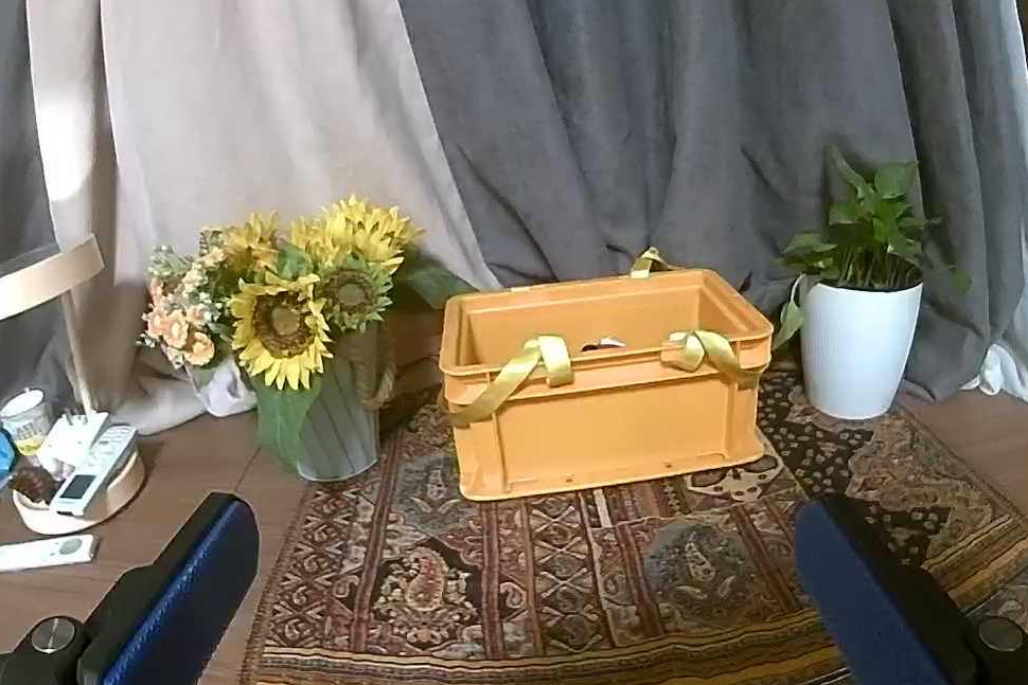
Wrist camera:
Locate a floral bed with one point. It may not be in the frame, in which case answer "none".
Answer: none
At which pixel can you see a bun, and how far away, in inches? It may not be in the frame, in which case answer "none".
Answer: none
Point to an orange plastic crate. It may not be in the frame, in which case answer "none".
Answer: (605, 398)
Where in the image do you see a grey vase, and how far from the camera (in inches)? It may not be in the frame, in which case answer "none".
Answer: (344, 422), 24.3 in
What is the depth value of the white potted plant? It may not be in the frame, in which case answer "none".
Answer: 23.3 in.
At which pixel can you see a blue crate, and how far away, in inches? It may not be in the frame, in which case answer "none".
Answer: none
